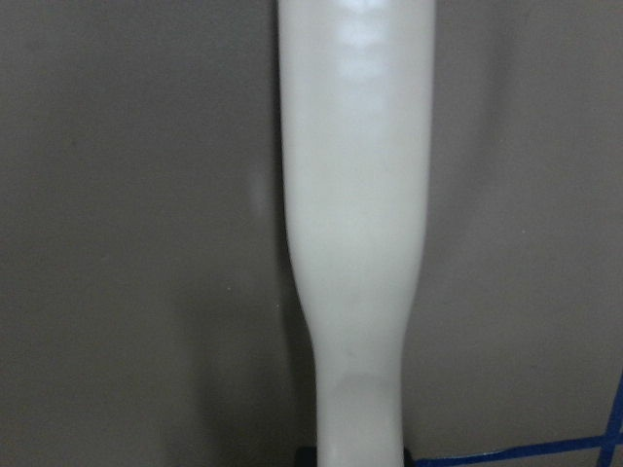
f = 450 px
1. I need the depth offset of the spot at pixel (560, 352) relative to the spot at pixel (457, 83), please. In cm, please.
6.4 cm.
2. Work out how far the spot at pixel (207, 359) is from the camera's viewpoint. In cm, please.
23.5 cm.
3. From this vantage point, how far off is the spot at pixel (133, 205)? In cm, please.
20.1 cm.
4. which one closer to camera, the spot at pixel (23, 230) or the spot at pixel (136, 24)?
The spot at pixel (136, 24).
5. For this image, determine the depth of the spot at pixel (348, 169). In cm, please.
12.5 cm.
6. dist the spot at pixel (136, 24) to the spot at pixel (560, 352)? In cm, please.
27.1 cm.
